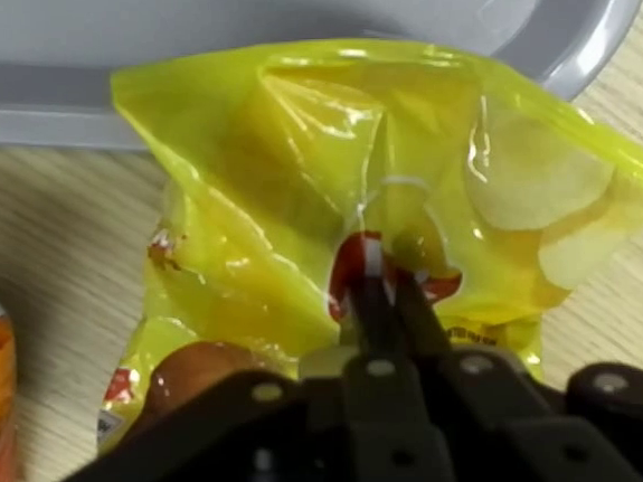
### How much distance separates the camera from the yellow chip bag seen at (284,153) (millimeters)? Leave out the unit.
169

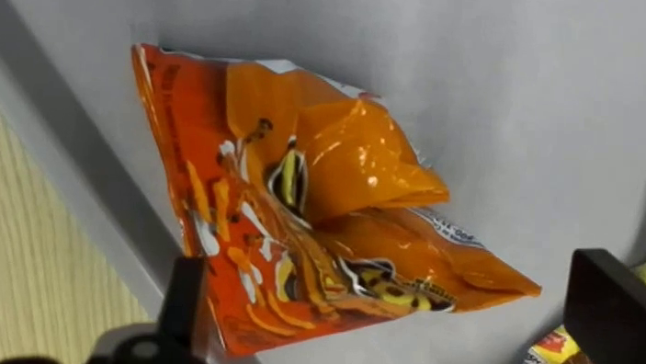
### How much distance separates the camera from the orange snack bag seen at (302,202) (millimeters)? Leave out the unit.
196

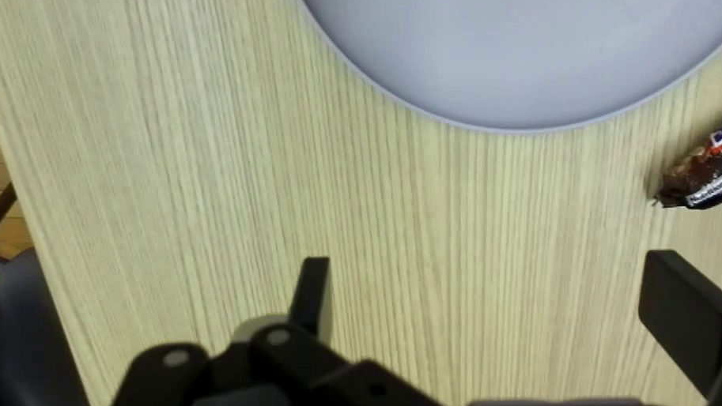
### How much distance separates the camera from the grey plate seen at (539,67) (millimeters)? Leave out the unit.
313

